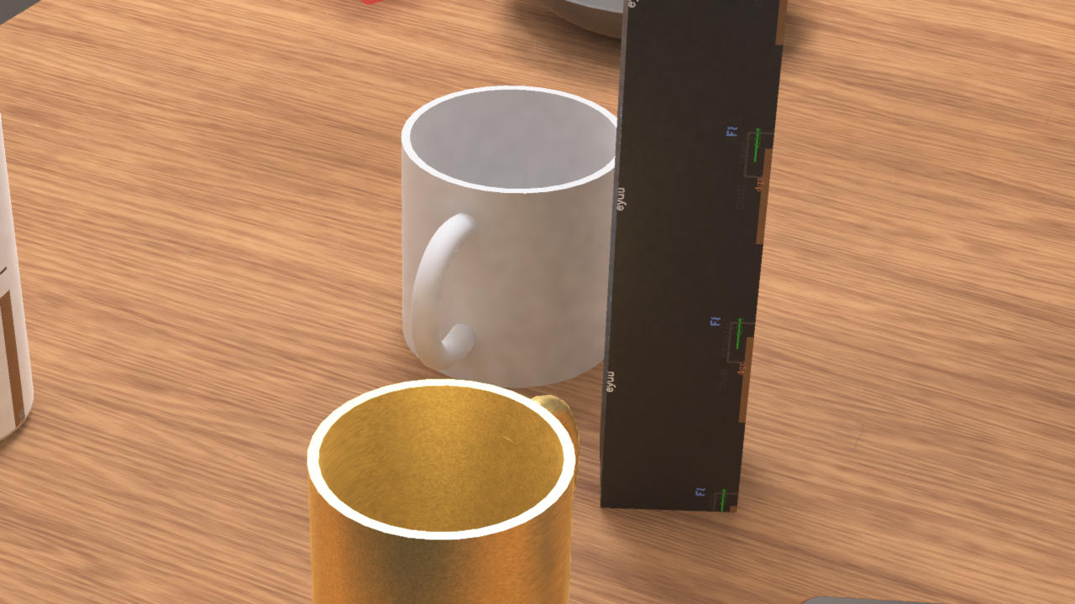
closer one? the spot at 692,35 / the spot at 393,223
Use a full sentence.
Answer: Between the spot at 692,35 and the spot at 393,223, the one that comes first in depth is the spot at 692,35.
distance from the spot at 393,223 to the mug at 507,239 (m)? Use a full sentence.
Answer: The distance from the spot at 393,223 to the mug at 507,239 is 0.142 m.
Say whether the mug at 507,239 sits closer to the lens than the spot at 395,447 does. Reply YES or NO.
Answer: NO
Measure how far the spot at 762,360 and the spot at 536,438 are from each other. In m, please. Use a full sentence.
Answer: The actual distance between the spot at 762,360 and the spot at 536,438 is close to 0.212 m.
nearer the camera? the spot at 972,559 or the spot at 536,438
Use a full sentence.
Answer: When the spot at 972,559 and the spot at 536,438 are compared by distance to the camera, the closer is the spot at 536,438.
